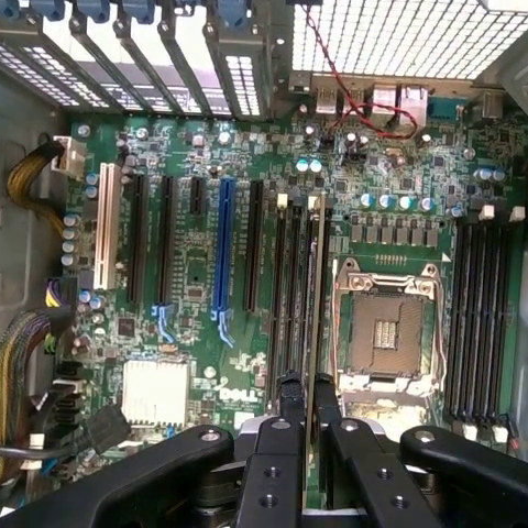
What's the grasp width for the empty processor socket? -> 4.9 cm
